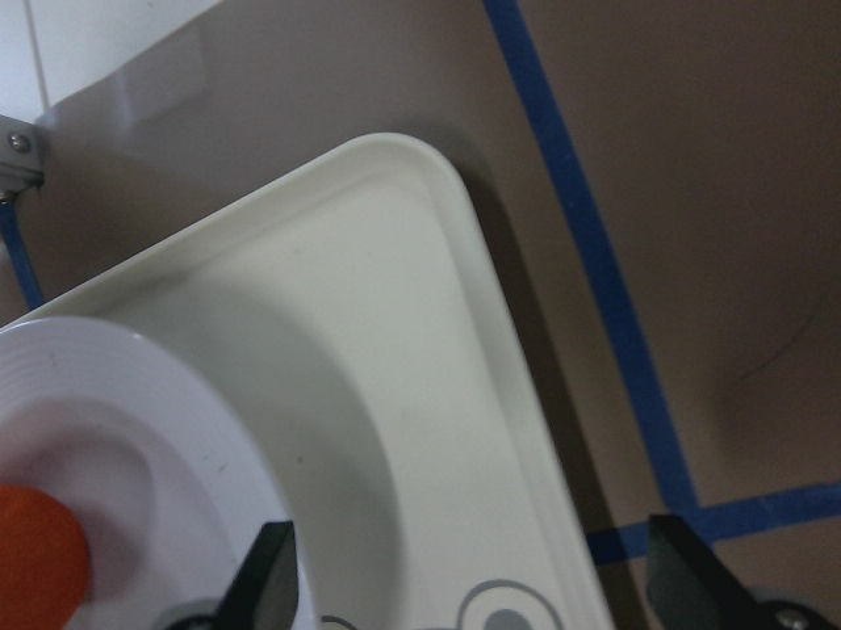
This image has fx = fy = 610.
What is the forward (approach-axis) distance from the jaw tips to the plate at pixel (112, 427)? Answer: approximately 0.083 m
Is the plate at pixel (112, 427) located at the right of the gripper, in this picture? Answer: nope
